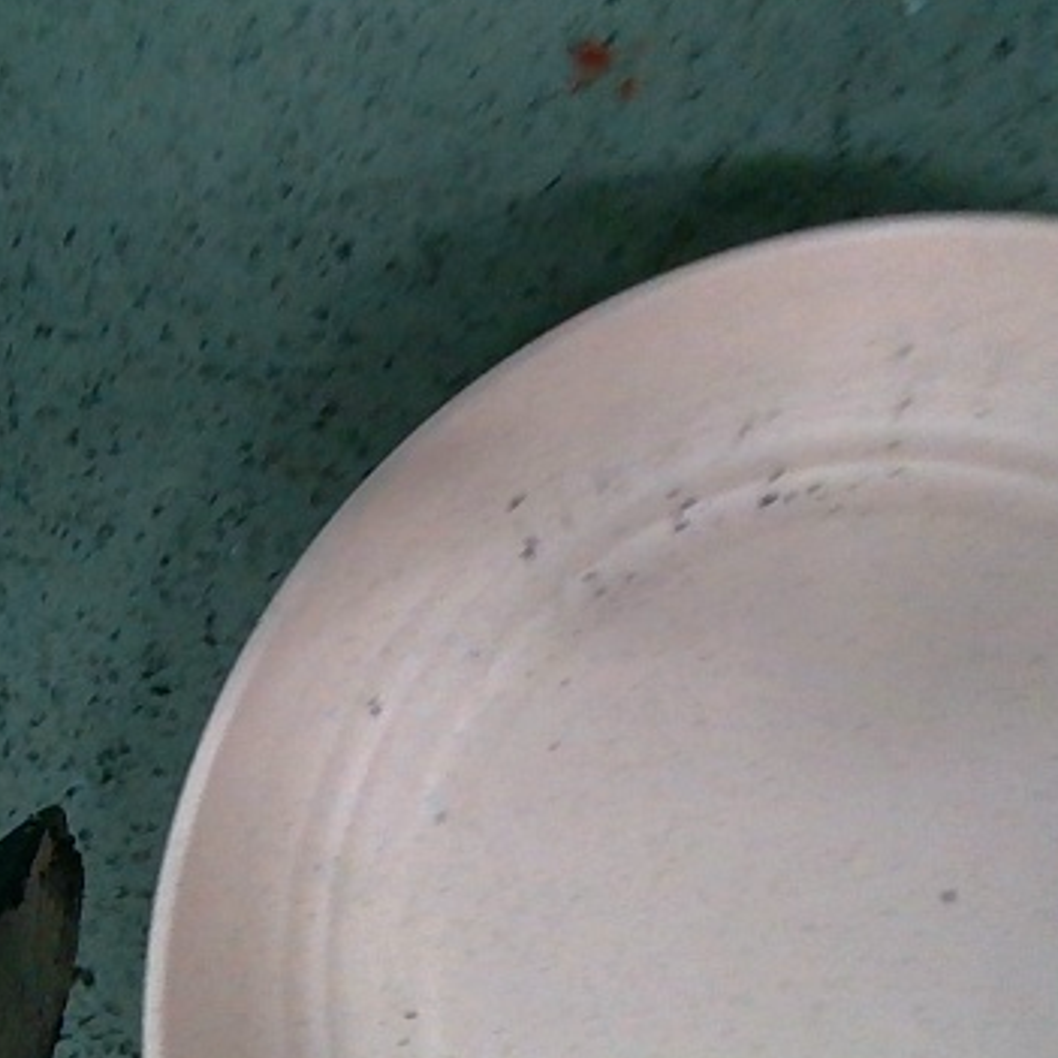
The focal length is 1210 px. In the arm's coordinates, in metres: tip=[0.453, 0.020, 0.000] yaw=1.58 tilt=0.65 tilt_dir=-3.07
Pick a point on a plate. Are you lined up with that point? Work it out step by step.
Plate: pixel (649, 779)
Where the gripper would land, going straight down: (535, 811)
Offset right in the picture ≈ 0.018 m
Offset up in the picture ≈ 0.005 m
Picture right, in the arm's axes = (cos(yaw), sin(yaw)) = (cos(1.58), sin(1.58)) = (-0.009, 1.000)
Picture up, in the arm's axes = (-sin(yaw), cos(yaw)) = (-1.000, -0.009)
Move = offset right * picture right + offset up * picture up = 0.018 * (-0.009, 1.000) + 0.005 * (-1.000, -0.009) = (-0.005, 0.018) m
Goal = tip + move = (0.453, 0.020) + (-0.005, 0.018) = (0.448, 0.038) m
Length of the move = sqrt((-0.005)^2 + 0.018^2) = 0.019 m
Lined up (within 0.02 m)? 0.019 < 0.02, so yes
